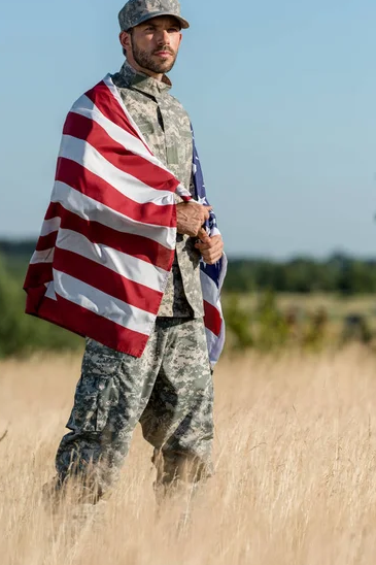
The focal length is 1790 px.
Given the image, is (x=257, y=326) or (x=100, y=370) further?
(x=257, y=326)

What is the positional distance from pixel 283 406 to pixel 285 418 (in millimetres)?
2442

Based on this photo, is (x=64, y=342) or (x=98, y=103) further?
(x=64, y=342)

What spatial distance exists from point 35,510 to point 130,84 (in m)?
1.90

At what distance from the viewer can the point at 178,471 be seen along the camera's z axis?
7.81 meters

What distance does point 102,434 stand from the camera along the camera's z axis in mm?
7349

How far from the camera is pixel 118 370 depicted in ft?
23.8

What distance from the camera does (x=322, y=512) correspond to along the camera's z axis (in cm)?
755

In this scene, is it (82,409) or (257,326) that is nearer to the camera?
(82,409)

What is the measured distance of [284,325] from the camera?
42227 millimetres

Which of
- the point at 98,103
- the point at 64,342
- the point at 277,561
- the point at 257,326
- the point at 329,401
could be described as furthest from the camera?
the point at 64,342

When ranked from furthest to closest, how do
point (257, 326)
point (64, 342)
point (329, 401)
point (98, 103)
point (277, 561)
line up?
point (64, 342)
point (257, 326)
point (329, 401)
point (98, 103)
point (277, 561)

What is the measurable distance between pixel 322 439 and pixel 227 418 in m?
1.02

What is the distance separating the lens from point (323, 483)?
826 cm

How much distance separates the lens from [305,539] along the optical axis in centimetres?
686

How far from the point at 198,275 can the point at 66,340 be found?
233ft

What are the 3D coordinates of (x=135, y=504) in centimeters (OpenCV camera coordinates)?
(-22, 93, 747)

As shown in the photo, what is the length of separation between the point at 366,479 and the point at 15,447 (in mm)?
3205

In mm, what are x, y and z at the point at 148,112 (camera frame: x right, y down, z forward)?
(-170, -737, 7768)

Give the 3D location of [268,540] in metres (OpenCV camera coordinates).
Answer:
(0.31, 0.98, 6.80)

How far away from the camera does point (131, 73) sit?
25.5 feet

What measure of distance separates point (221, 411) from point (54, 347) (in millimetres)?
65720

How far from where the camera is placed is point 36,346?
7306 cm
